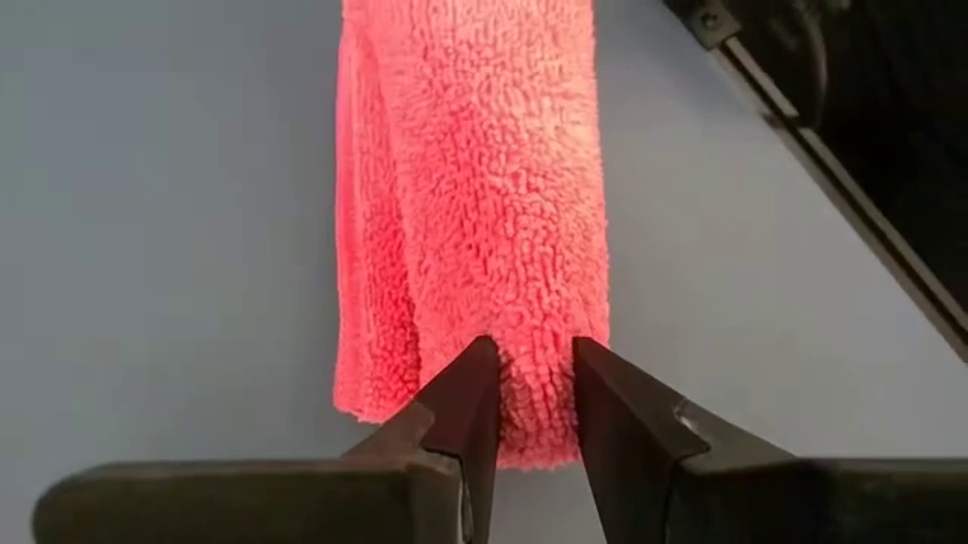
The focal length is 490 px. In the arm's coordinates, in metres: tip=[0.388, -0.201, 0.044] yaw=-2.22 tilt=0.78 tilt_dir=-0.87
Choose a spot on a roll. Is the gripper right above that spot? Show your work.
Roll: pixel (477, 197)
Going straight down, the gripper lands at: (533, 360)
Gap right in the image ≈ -0.015 m
Gap up in the image ≈ 0.031 m
Image right, in the arm's axes = (cos(yaw), sin(yaw)) = (cos(-2.22), sin(-2.22)) = (-0.605, -0.797)
Image up, in the arm's axes = (-sin(yaw), cos(yaw)) = (0.797, -0.605)
Move = gap right * image right + gap up * image up = -0.015 * (-0.605, -0.797) + 0.031 * (0.797, -0.605) = (0.034, -0.007) m
Goal = tip + move = (0.388, -0.201) + (0.034, -0.007) = (0.422, -0.208) m
Distance to move = sqrt(0.034^2 + (-0.007)^2) = 0.035 m
Lined up (within 0.02 m)? 0.035 >= 0.02, so no
